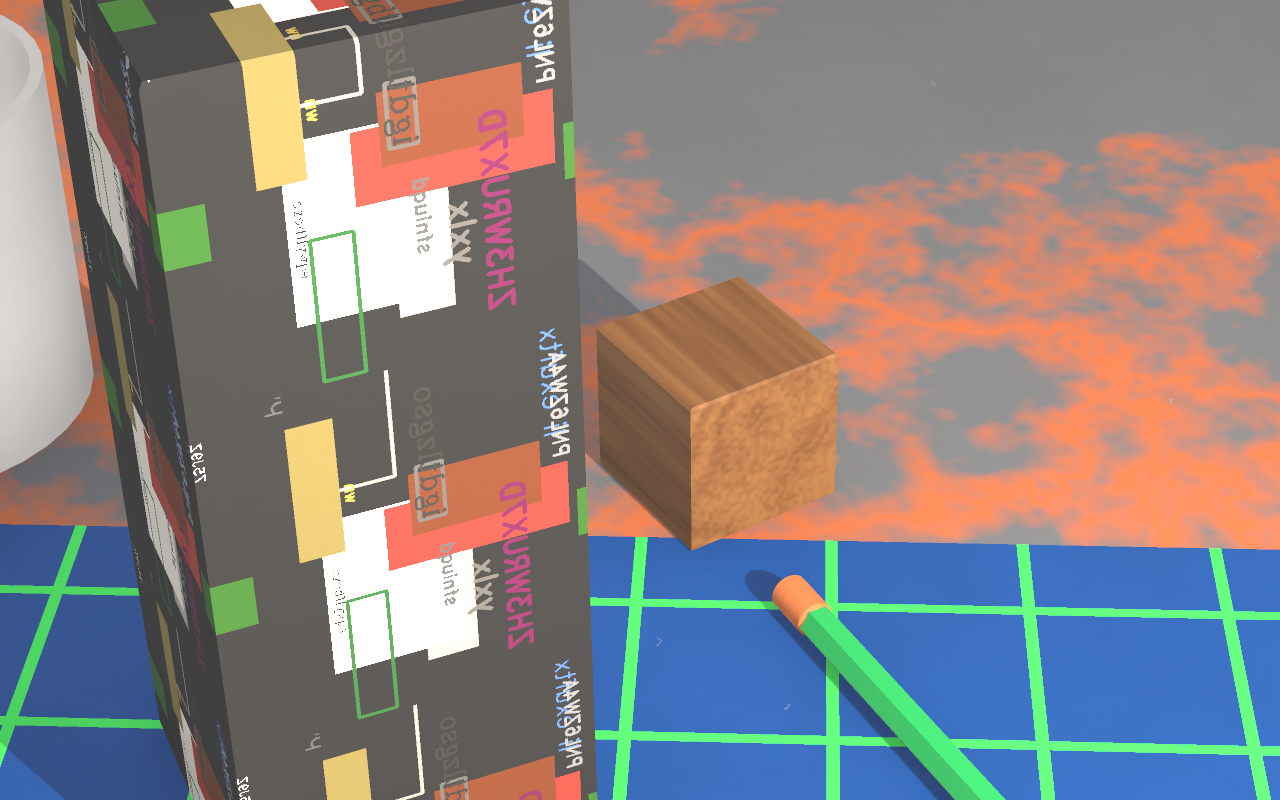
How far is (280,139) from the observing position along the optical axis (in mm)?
412

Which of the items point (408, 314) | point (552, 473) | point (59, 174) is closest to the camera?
point (408, 314)

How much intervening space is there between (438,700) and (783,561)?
0.139 meters

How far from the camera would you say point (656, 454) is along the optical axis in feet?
1.998

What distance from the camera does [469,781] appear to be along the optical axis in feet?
1.647

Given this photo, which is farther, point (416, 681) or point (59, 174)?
point (59, 174)

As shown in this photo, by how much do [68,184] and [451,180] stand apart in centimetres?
34.8

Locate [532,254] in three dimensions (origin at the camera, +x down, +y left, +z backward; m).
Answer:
(-0.024, 0.018, -0.442)

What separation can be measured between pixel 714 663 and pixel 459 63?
0.200m

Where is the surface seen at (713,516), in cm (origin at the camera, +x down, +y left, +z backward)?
(2.7, -1.7, -60.8)

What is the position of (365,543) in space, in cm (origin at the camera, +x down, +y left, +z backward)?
(2.5, 4.7, -46.1)

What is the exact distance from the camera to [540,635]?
0.489 metres

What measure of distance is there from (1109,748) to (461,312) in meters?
0.190

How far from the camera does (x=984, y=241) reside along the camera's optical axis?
71.7cm

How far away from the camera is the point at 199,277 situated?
1.375 ft

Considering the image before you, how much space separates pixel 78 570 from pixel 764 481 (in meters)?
0.158

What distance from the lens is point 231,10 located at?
0.416 m

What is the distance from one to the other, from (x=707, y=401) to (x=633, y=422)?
30mm

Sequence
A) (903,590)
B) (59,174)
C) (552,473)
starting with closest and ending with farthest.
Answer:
(552,473) → (903,590) → (59,174)

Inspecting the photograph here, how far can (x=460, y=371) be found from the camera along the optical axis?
17.69 inches

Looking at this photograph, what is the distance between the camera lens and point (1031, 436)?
0.645 metres

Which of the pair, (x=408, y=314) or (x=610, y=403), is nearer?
(x=408, y=314)

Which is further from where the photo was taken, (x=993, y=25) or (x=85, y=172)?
(x=993, y=25)
